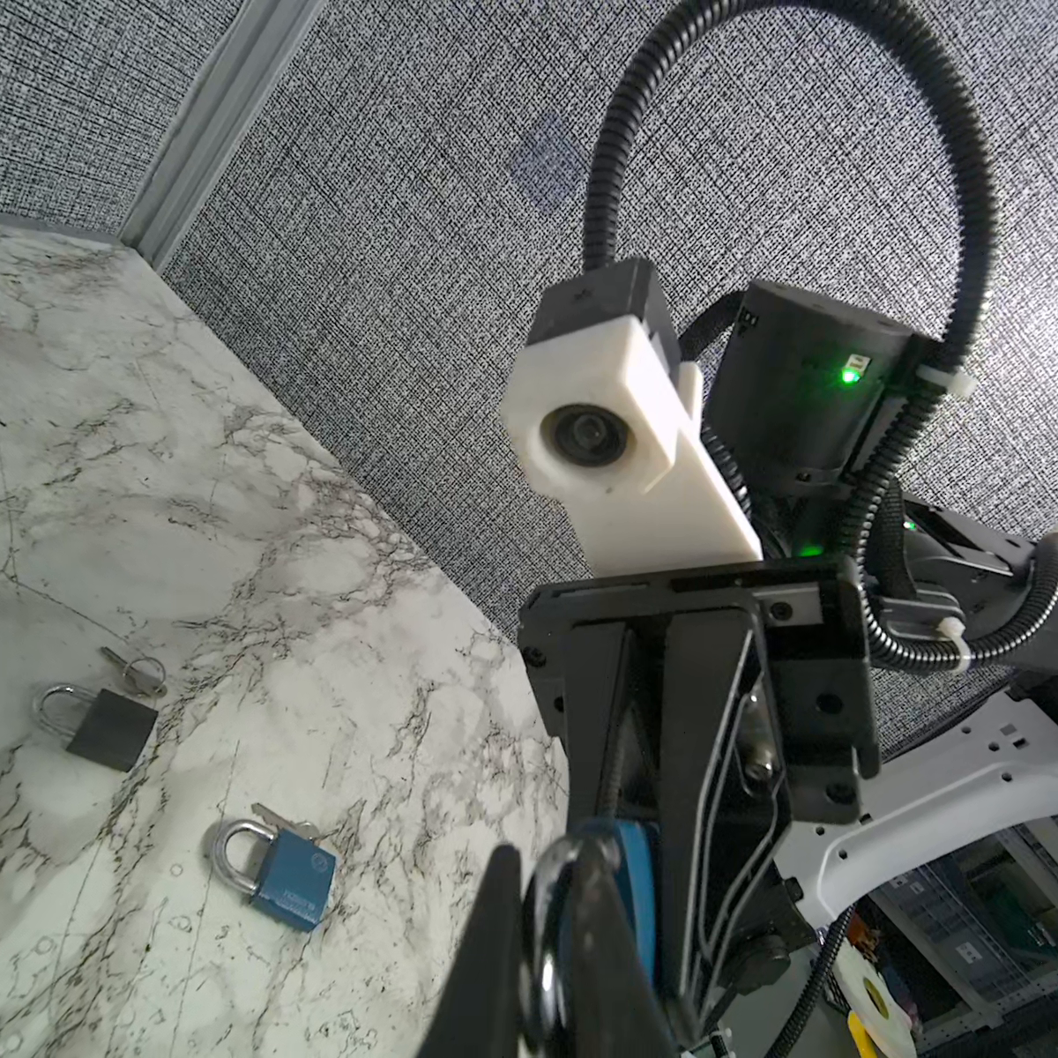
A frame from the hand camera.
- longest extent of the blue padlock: 68 millimeters.
